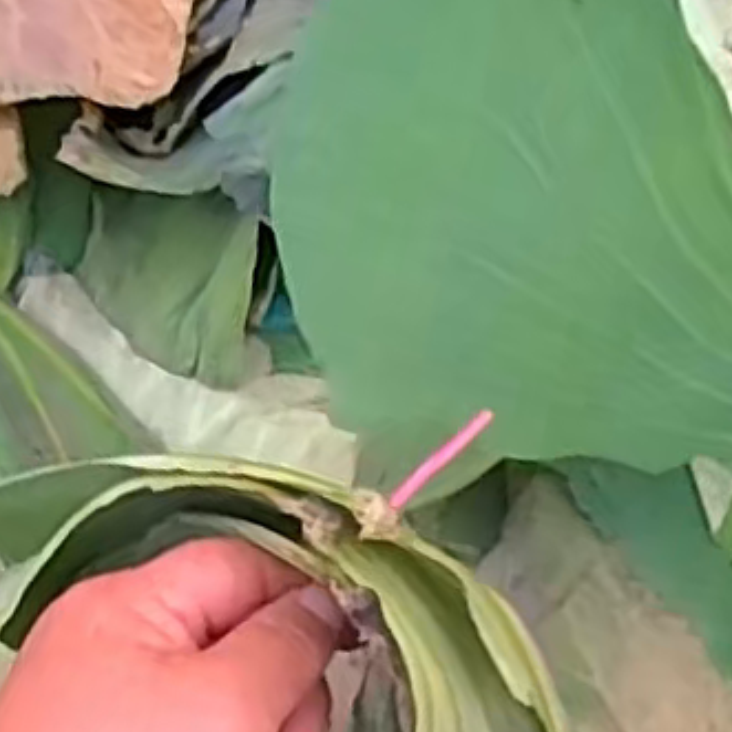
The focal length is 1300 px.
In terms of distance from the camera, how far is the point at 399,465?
0.769m

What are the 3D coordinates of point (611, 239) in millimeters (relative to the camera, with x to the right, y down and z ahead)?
(75, -38, 415)

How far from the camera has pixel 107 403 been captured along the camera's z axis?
78.8 cm

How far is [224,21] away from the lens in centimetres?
82.9

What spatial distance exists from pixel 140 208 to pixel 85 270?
2.21 inches

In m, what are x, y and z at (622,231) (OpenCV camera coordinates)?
(0.078, -0.040, 0.413)

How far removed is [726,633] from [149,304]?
406 millimetres

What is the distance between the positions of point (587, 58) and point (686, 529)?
1.139 ft

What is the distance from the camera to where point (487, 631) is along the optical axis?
0.988 feet

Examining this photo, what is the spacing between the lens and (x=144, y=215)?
0.862 meters

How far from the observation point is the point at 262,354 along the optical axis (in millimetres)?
814

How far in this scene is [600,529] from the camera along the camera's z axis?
719 millimetres

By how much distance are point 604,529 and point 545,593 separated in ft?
0.158

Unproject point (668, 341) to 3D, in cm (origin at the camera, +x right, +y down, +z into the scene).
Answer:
(9.0, -0.6, 39.8)

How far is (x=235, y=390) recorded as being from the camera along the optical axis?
81.6 centimetres

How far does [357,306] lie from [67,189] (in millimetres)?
383

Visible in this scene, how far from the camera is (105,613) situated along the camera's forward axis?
268 millimetres

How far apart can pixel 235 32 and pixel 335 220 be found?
1.122ft
